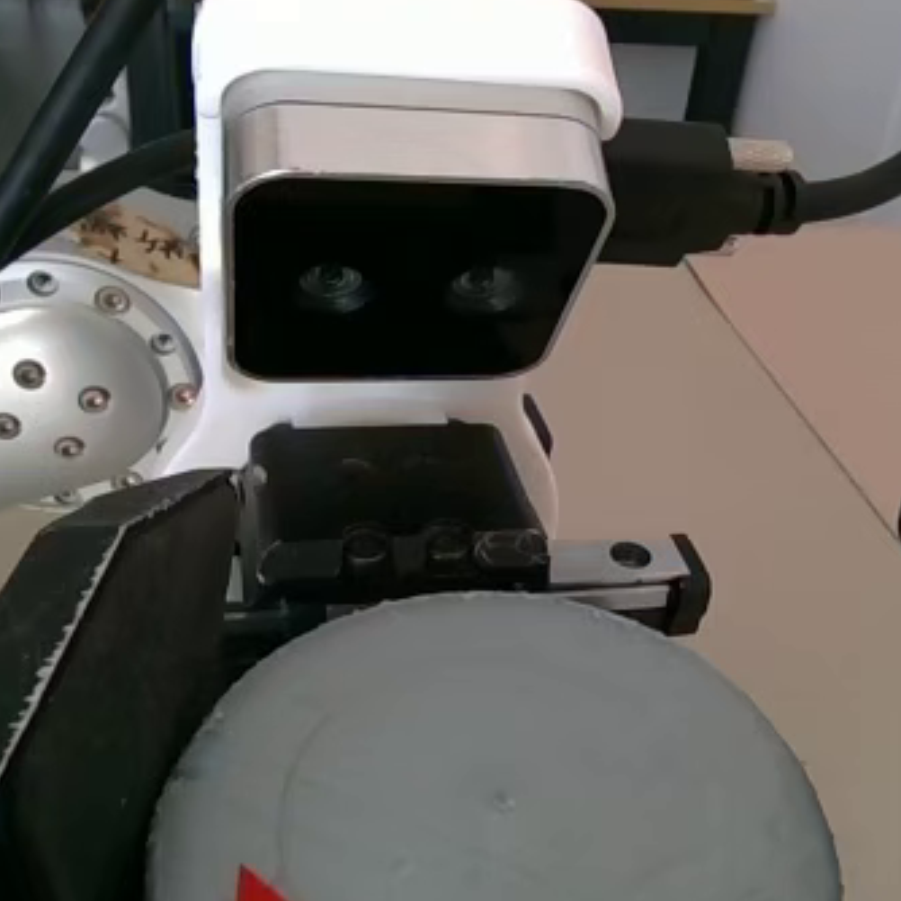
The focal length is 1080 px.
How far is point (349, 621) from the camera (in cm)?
9.4
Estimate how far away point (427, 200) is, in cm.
11.0
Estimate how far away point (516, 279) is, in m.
0.124
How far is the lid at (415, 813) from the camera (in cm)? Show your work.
Physical span ≈ 4.9 cm
Edges: (157, 813), (821, 813)
Span in the image = 821 − 157 = 664 px
Distance from the camera = focal length × physical span ÷ span in the image = 1080 × 4.9 ÷ 664 = 8.0 cm
